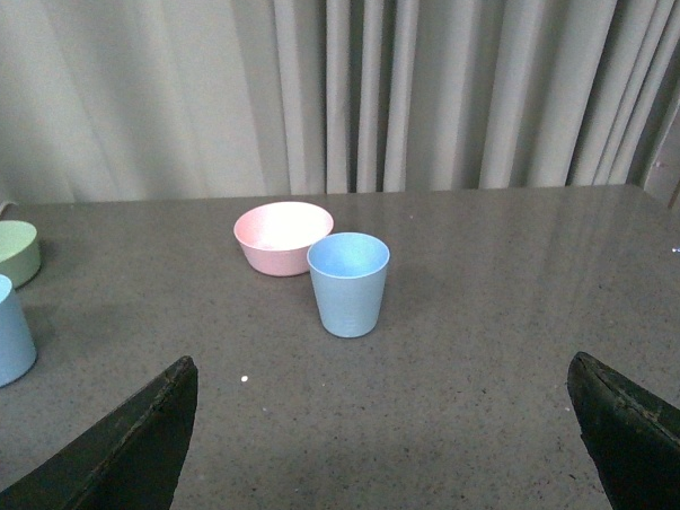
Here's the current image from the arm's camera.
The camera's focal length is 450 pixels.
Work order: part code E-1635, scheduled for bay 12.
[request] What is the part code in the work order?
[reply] E-1635
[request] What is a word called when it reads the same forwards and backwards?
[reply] It is called a palindrome.
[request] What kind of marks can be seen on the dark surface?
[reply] It has small pale specks scattered over it.
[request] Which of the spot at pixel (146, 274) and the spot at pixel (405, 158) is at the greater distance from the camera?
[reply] spot at pixel (405, 158)
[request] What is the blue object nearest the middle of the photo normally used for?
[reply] It is a cup, normally used for holding a drink.
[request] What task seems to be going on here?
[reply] Picking up or arranging tableware
